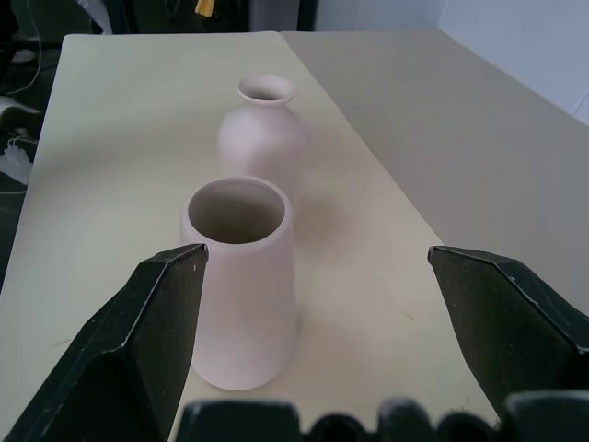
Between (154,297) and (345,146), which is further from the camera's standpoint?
(345,146)

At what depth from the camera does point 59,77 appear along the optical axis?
1.772ft

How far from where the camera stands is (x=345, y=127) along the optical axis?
0.522 meters

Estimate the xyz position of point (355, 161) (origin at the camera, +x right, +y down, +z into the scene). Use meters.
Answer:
(0.082, -0.074, 0.466)

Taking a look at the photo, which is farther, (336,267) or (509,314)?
(336,267)

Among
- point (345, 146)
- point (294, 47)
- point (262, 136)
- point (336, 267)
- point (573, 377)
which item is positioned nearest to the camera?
point (573, 377)

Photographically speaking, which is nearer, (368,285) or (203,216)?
(203,216)

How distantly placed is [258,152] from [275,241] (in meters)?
0.128

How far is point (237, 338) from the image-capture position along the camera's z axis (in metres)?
0.210

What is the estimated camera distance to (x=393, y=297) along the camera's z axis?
1.068 ft

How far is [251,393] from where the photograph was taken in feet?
0.826

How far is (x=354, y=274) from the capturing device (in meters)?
0.339

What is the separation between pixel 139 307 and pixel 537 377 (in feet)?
0.235

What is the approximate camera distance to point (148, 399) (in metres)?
0.064

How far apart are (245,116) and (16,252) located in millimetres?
236

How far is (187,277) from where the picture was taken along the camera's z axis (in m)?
0.086

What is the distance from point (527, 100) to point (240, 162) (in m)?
0.629

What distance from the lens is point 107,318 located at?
6.3 cm

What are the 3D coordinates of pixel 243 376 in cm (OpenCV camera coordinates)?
(-3.2, 10.2, 23.8)

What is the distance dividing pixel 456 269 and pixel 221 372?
194mm

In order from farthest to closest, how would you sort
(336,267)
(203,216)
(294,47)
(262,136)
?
(294,47) > (336,267) > (262,136) > (203,216)

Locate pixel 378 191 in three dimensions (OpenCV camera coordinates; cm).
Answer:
(10.3, -3.4, 43.1)

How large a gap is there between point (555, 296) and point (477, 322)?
0.018m
